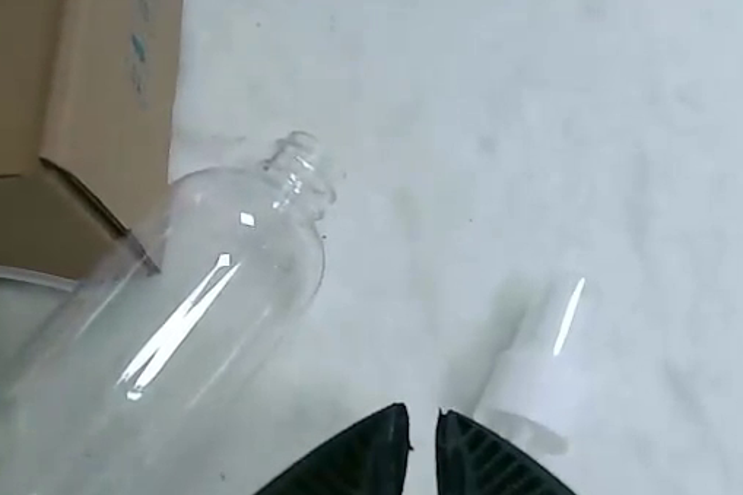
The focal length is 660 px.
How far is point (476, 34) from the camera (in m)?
0.217
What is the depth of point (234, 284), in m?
0.181
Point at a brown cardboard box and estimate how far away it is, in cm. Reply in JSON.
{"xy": [72, 64], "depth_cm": 13.8}
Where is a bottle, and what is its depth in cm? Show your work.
Location: (123, 383)
Edge pixels: (63, 305), (226, 405)
Apparent size = sqrt((226 - 63)^2 + (405 - 305)^2) = 191 px
Physical size: about 5.0 cm
Distance = focal length * physical size / apparent size = 660 * 5.0 / 191 = 17.3 cm
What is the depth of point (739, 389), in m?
0.184
